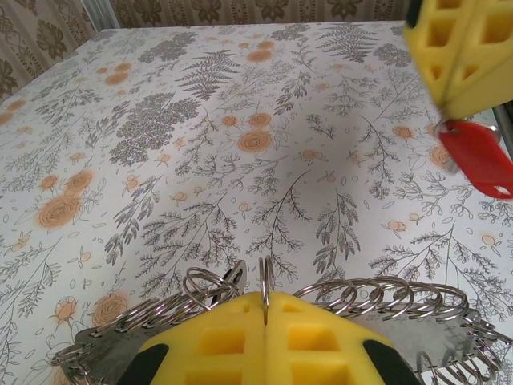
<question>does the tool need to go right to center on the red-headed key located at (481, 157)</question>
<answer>yes</answer>
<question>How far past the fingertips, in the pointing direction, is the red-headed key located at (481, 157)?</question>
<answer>The red-headed key located at (481, 157) is 5.3 cm ahead.</answer>
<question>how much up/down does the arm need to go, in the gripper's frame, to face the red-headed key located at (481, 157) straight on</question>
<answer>Roughly 2.9 cm up.</answer>
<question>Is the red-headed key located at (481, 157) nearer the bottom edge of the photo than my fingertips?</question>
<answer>No.</answer>
